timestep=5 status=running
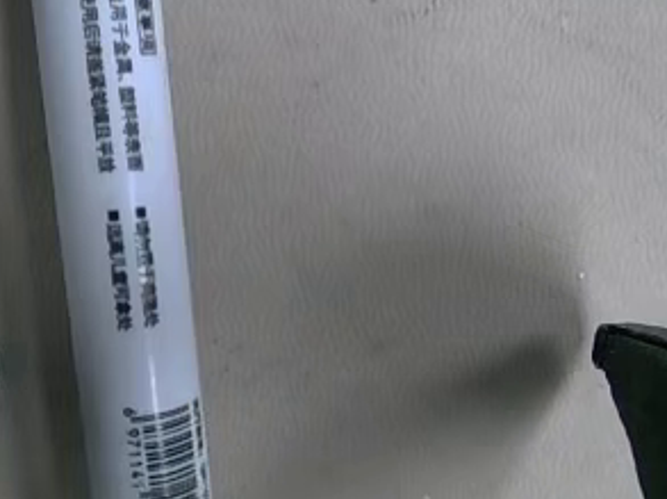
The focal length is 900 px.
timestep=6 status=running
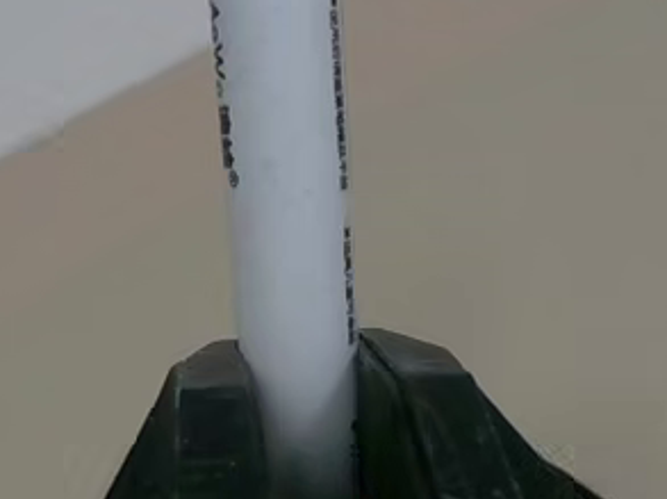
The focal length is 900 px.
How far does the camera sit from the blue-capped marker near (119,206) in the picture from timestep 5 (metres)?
0.091
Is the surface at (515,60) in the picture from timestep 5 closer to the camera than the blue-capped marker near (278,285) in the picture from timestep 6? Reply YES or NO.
NO
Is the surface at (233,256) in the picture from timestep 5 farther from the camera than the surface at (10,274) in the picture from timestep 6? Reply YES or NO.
NO
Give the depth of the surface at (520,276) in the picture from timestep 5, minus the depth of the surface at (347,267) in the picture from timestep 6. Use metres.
0.022
